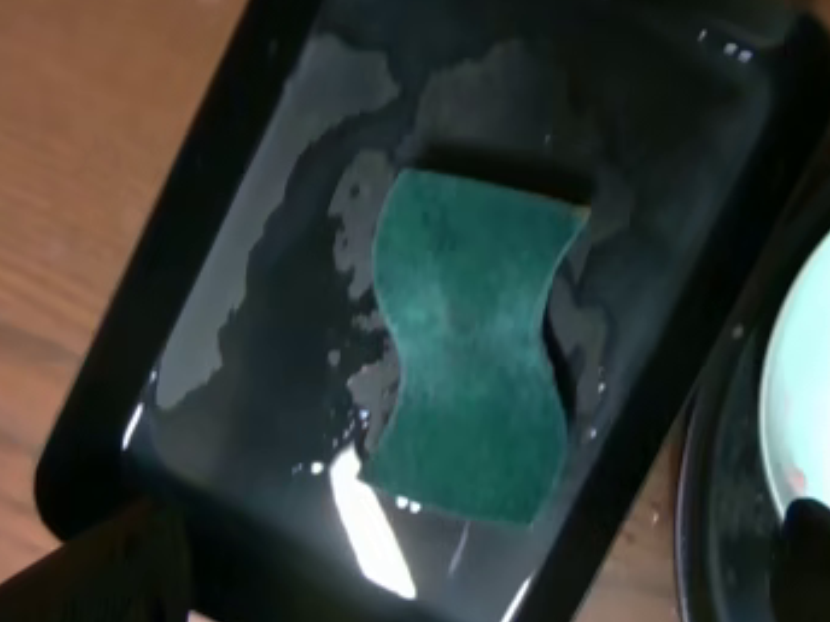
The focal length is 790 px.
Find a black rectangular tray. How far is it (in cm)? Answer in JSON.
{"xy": [483, 39], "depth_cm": 29.1}
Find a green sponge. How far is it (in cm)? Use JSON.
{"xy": [471, 237], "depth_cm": 26.2}
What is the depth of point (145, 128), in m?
0.30
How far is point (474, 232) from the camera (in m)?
0.26
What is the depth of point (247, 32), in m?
0.26
